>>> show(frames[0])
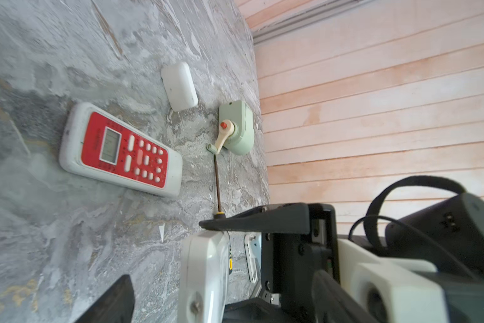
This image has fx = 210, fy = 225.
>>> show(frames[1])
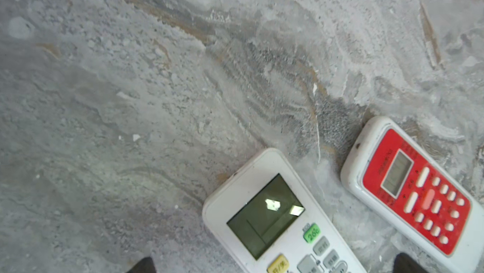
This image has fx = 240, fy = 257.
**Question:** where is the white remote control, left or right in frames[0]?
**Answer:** Left

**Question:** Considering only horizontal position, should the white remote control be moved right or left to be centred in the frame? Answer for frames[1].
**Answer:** Left

